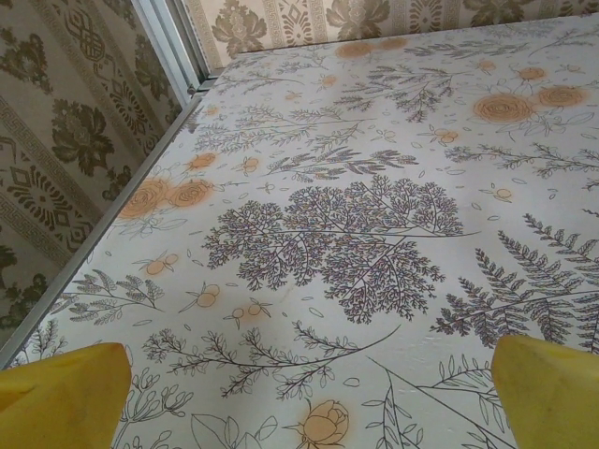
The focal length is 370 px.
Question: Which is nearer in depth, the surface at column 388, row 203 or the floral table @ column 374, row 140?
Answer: surface at column 388, row 203

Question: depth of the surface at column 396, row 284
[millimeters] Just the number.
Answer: 187

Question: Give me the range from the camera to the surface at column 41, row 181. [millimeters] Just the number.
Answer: 302

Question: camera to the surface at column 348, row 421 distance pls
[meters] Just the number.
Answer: 0.148

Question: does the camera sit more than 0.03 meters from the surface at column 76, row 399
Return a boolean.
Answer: True

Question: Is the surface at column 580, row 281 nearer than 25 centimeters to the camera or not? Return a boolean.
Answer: True

